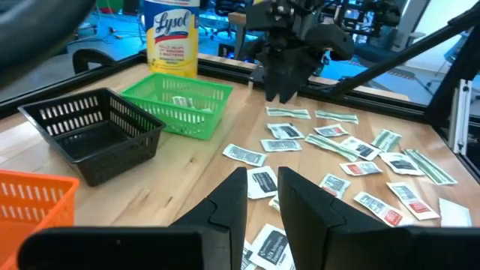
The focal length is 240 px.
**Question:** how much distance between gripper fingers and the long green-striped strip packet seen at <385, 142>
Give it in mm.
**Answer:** approx. 427 mm

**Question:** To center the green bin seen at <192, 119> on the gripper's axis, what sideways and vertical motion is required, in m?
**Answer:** 0.085 m to the left / 0.044 m down

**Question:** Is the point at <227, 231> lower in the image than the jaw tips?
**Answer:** yes

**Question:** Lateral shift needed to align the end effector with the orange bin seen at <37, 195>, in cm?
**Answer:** 19.5 cm to the left

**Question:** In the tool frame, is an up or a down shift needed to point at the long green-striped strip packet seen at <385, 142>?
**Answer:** down

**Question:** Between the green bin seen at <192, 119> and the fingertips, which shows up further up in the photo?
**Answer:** the green bin seen at <192, 119>

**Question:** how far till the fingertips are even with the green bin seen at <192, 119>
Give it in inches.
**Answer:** approx. 10.0 in

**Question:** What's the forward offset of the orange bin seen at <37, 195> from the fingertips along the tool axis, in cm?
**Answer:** approx. 8.9 cm

